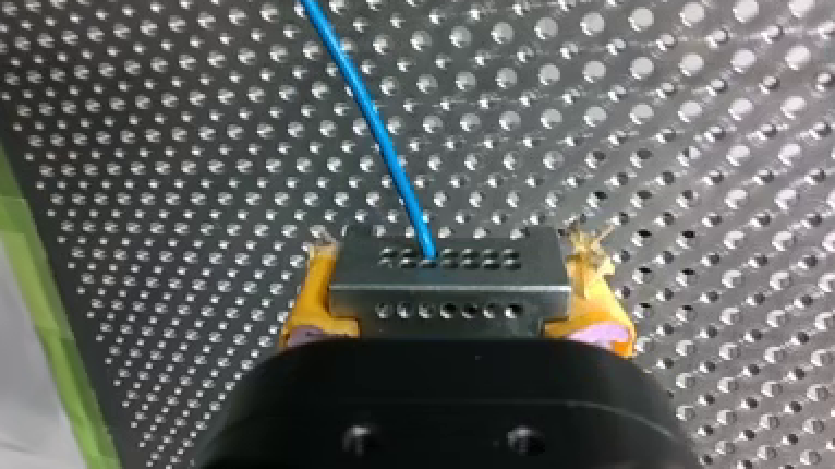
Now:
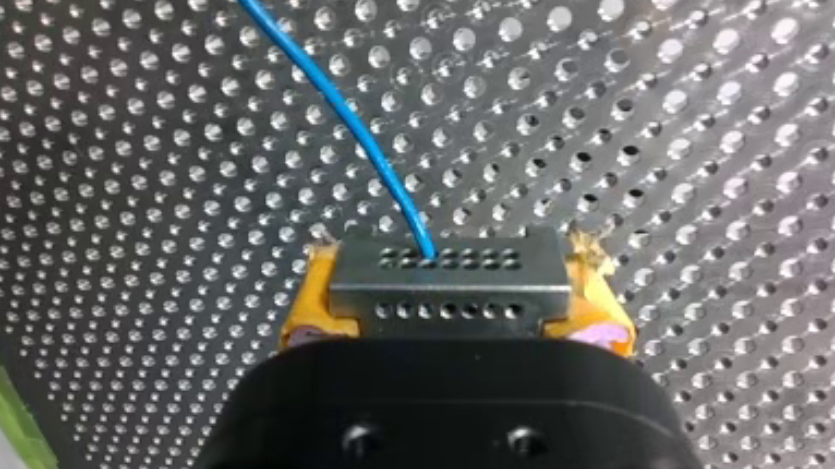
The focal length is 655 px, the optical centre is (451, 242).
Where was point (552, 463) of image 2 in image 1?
on the gripper
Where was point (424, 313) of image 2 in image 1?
moved
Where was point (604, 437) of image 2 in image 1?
on the gripper
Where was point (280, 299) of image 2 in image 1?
hidden
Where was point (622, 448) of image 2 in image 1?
on the gripper
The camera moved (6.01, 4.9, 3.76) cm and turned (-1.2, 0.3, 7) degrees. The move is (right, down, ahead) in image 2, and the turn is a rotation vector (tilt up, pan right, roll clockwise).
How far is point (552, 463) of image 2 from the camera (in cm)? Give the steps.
In image 1: it moves with the camera, so can't triangulate
Depth ≈ 7.1 cm
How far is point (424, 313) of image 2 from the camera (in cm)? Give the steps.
In image 1: it moved, so can't triangulate
Depth ≈ 11.8 cm
